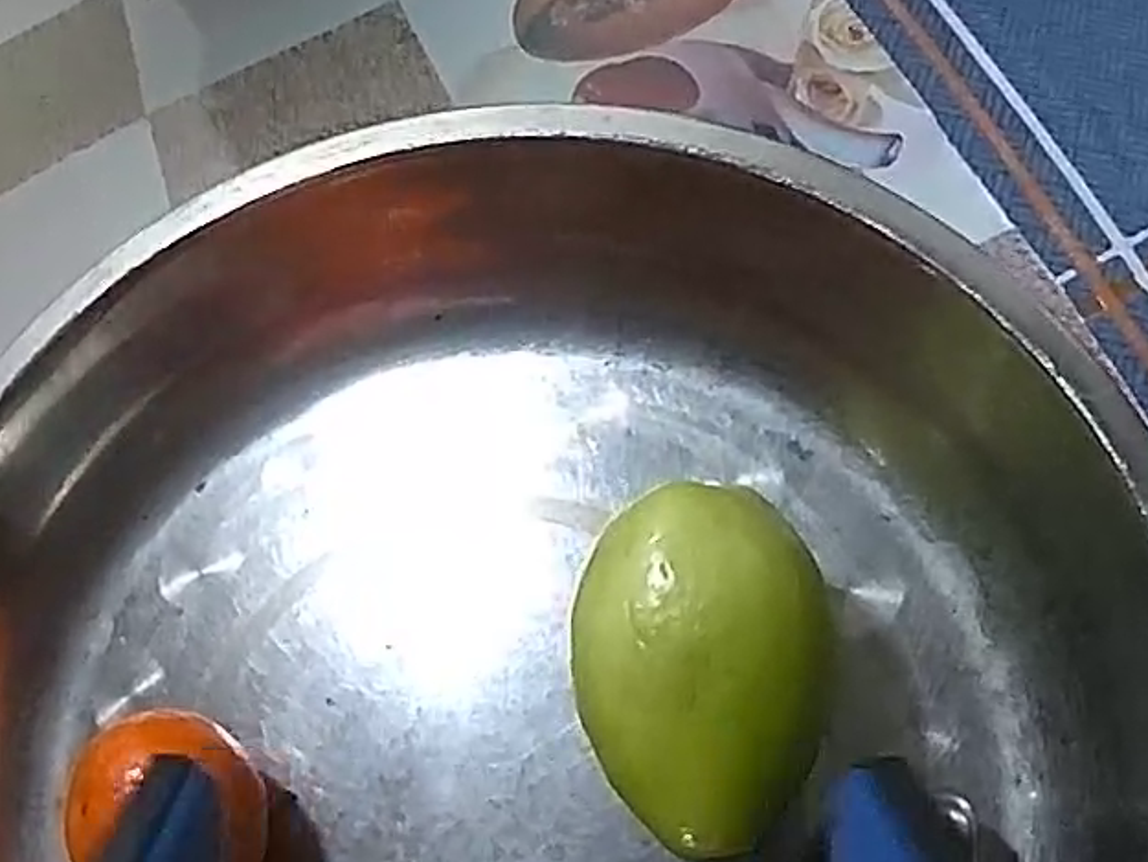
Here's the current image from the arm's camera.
The way the green fruit @ (704,611) must go, vertically in the frame, to land at the steel bowl @ (296,476) is up.
The side of the image the steel bowl @ (296,476) must move toward to reach the green fruit @ (704,611) is the right.
